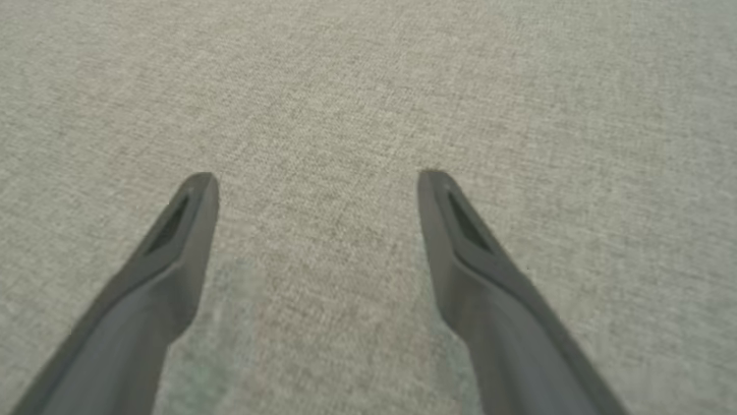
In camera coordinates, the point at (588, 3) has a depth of 0.20 m.
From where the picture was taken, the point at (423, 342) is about 0.11 m away.
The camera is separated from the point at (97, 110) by 0.16 m.
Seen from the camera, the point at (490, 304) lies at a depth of 0.08 m.
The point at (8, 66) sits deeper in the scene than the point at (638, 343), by 0.07 m.
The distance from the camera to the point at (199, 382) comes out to 0.10 m.
